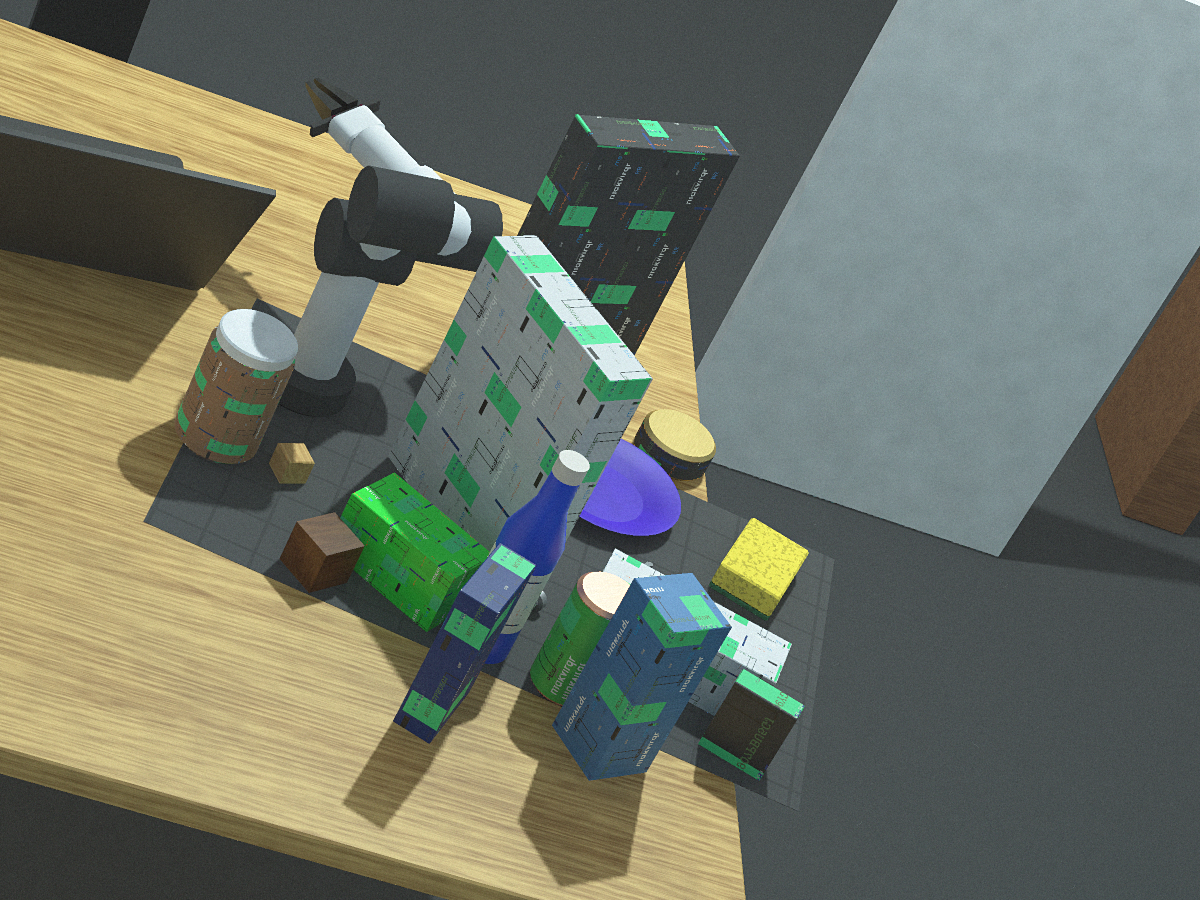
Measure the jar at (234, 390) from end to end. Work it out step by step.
Physical size ≈ 15.1 cm
Edge pixels: (206, 459), (267, 314)
Size in pixels = √((267 − 206)² + (459 − 314)²) = 157 px
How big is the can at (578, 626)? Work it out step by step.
Physical size ≈ 13.2 cm
Edge pixels: (541, 694), (608, 573)
Size in pixels = √((608 − 541)² + (694 − 573)²) = 138 px
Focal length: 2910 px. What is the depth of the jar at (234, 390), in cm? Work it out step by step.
Depth = focal length × physical size ÷ size in pixels = 2910 × 15.1 ÷ 157 = 279.9 cm
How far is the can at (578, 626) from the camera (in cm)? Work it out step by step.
Depth = focal length × physical size ÷ size in pixels = 2910 × 13.2 ÷ 138 = 278.3 cm
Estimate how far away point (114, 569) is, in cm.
262.3
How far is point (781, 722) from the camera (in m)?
2.730
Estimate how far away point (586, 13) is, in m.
5.494
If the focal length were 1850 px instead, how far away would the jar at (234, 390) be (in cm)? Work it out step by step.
Depth = focal length × physical size ÷ size in pixels = 1850 × 15.1 ÷ 157 = 177.9 cm
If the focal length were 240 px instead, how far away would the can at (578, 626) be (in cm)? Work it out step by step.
Depth = focal length × physical size ÷ size in pixels = 240 × 13.2 ÷ 138 = 23.0 cm
